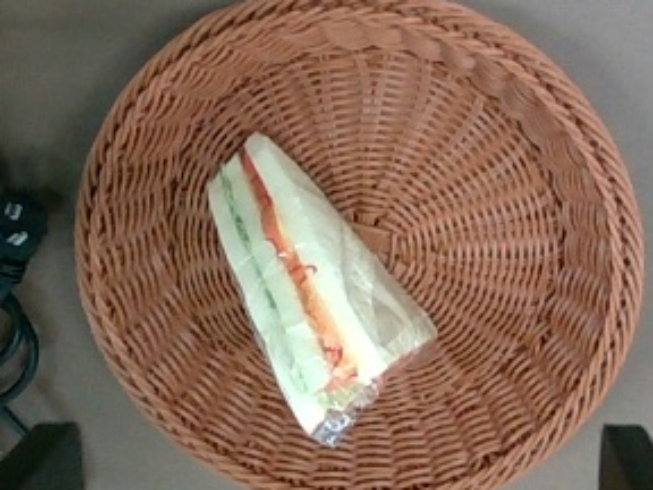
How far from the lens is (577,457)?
538 mm

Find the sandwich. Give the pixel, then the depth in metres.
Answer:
(307, 282), 0.421 metres

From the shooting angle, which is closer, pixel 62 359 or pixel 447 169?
pixel 447 169

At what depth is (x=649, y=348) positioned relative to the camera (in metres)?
0.504

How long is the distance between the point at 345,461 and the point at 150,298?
0.146 meters

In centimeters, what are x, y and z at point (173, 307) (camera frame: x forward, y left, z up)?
(52.1, 8.6, -3.4)

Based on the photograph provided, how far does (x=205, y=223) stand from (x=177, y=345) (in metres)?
0.073

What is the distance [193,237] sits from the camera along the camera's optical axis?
51.0cm

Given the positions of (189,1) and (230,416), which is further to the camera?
(230,416)

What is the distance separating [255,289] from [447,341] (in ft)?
0.440

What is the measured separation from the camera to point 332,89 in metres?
0.466

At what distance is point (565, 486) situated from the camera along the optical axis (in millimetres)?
547

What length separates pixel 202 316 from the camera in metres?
0.529

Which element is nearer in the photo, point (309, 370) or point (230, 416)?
point (309, 370)

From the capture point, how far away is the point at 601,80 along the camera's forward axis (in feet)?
1.478

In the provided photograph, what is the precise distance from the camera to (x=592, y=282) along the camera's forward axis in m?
0.459

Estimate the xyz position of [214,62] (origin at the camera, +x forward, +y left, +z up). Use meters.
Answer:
(0.439, 0.055, 0.091)

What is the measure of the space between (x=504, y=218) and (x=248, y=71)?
0.527ft

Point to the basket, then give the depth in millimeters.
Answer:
(475, 169), 472 millimeters
